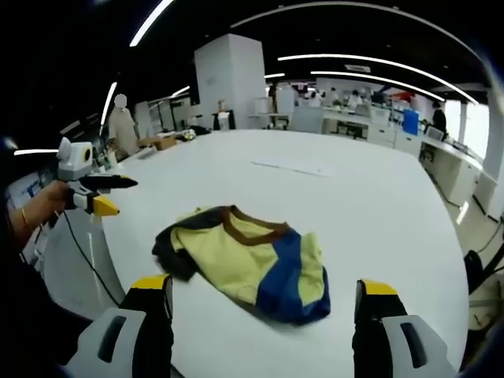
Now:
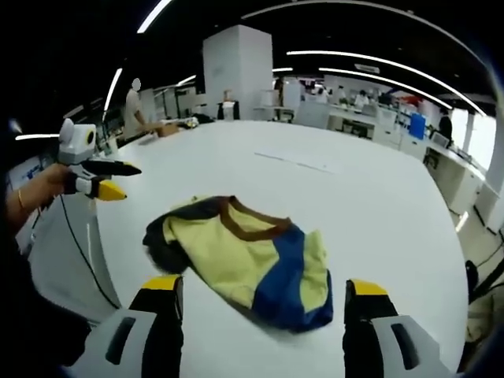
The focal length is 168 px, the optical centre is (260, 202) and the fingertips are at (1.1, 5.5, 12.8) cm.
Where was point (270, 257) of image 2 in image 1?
[270, 259]
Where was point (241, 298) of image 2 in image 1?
[246, 297]
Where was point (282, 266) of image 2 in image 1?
[281, 266]
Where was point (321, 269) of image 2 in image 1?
[317, 266]
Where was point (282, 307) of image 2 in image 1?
[282, 302]
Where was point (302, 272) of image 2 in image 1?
[299, 270]
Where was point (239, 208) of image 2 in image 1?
[240, 216]
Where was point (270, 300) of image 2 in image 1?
[271, 296]
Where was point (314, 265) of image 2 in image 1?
[311, 263]
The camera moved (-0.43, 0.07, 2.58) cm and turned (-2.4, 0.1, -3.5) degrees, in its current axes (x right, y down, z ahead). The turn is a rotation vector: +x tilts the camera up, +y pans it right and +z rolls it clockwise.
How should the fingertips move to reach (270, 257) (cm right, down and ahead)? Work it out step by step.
Same point in image 1: (270, 259)
Lens distortion: small
Corrected for the turn = (270, 259) rotated by (2.4, -0.1, 3.5) degrees = (266, 252)
Parallax in y = 252 − 257 = -5 px, too small to triangulate
Depth by eye ≈ 22.1 cm
Right of the camera ≈ 1.4 cm
Down from the camera ≈ 7.7 cm
Offset = (right, down, depth) − fingertips = (1.4, 7.7, 22.1) − (1.1, 5.5, 12.8) = (0.3, 2.2, 9.3) cm
Would closing now pinch that exact spot? no
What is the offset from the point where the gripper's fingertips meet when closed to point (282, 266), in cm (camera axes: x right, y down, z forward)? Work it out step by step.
Same point in image 1: (281, 266)
Lens distortion: small
Corrected for the turn = (281, 266) rotated by (2.4, -0.1, 3.5) degrees = (277, 259)
Parallax in y = 259 − 266 = -7 px, too small to triangulate
Depth by eye ≈ 19.4 cm
Right of the camera ≈ 2.7 cm
Down from the camera ≈ 7.9 cm
Offset = (right, down, depth) − fingertips = (2.7, 7.9, 19.4) − (1.1, 5.5, 12.8) = (1.6, 2.4, 6.6) cm
Would closing now pinch that exact spot? no
